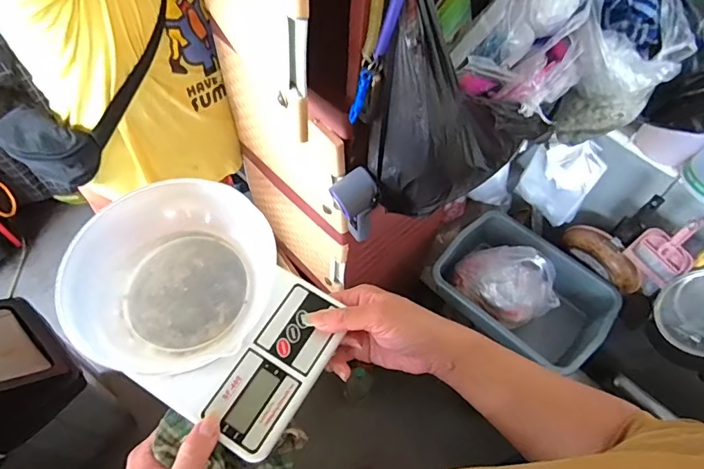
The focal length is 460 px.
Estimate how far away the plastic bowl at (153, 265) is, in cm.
38.8
